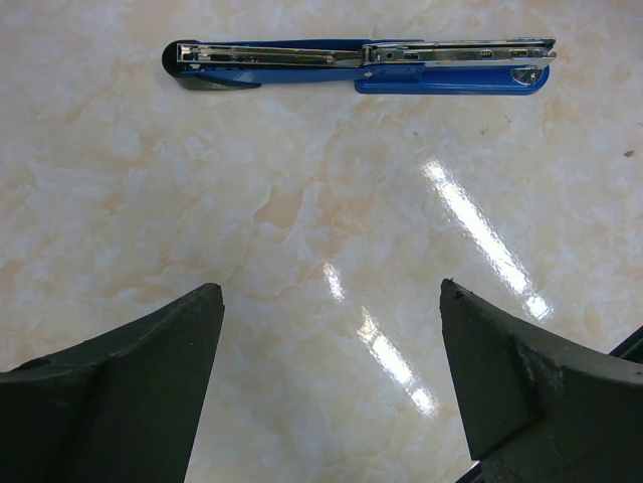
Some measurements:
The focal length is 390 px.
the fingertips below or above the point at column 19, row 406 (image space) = above
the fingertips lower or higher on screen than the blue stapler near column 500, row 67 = lower
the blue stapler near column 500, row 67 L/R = right
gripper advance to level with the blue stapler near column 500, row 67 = 21.1 centimeters
